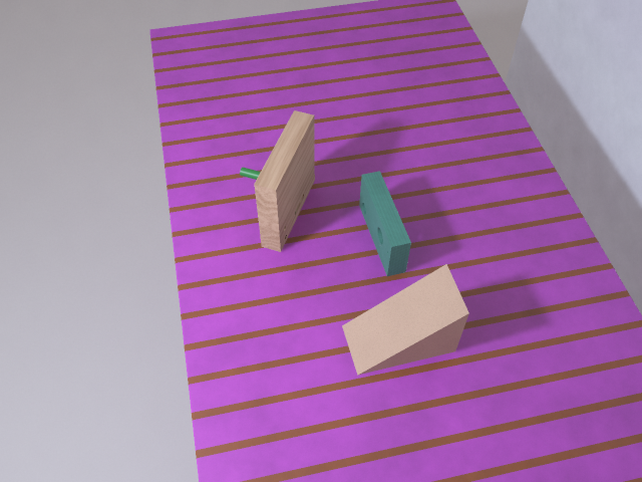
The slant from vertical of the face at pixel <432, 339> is 1 deg.
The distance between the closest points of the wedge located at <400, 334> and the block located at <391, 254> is 6.2 centimeters.
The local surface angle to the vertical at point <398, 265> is 0 deg.
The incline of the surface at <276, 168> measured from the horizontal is 0 deg.
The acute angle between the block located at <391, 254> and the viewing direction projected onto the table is 15 deg.
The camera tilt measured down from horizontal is 53 deg.
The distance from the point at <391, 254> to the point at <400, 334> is 12.0 centimeters.
